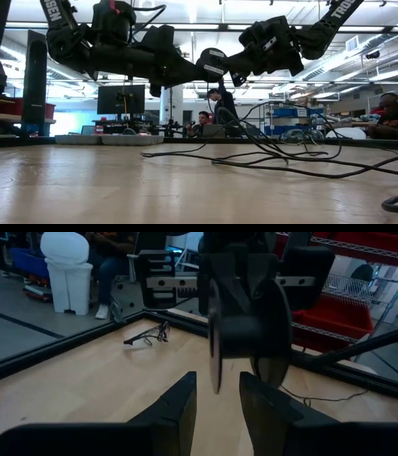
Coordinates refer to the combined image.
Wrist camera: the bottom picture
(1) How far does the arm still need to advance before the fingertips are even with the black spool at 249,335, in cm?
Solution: 1.4 cm
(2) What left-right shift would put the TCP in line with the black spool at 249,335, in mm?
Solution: Right: 18 mm
